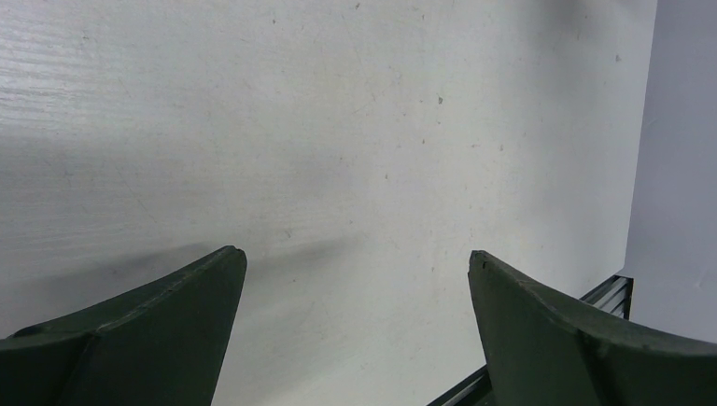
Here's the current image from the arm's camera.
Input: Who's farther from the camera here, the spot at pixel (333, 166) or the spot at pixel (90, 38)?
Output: The spot at pixel (333, 166)
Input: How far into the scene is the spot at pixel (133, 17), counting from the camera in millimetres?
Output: 140 mm
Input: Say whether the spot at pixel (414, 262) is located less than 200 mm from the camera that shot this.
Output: Nope
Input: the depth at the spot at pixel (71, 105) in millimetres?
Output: 131 mm
